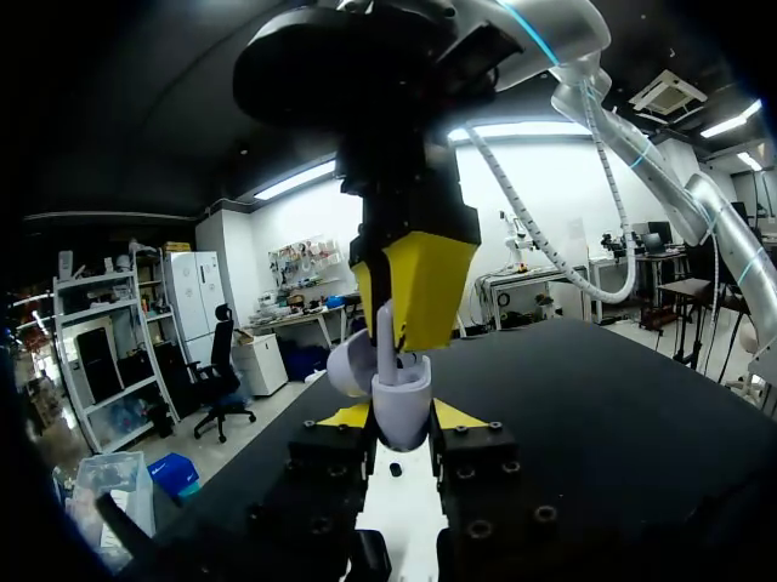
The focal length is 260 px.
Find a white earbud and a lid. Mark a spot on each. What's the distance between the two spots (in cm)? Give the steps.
White earbud: pixel (387, 344), depth ≈ 9.3 cm
Lid: pixel (345, 363), depth ≈ 10.9 cm
Offset across the image ≈ 2.3 cm
Depth offset = 10.9 - 9.3 = 1.6 cm
Straight-line distance = sqrt(offset across the image^2 + depth offset^2) = sqrt(2.3^2 + 1.6^2) = 2.8 cm
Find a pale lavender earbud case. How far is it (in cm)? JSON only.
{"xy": [401, 411], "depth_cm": 9.4}
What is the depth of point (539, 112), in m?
2.052
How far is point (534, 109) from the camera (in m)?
2.053
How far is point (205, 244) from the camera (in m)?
2.876
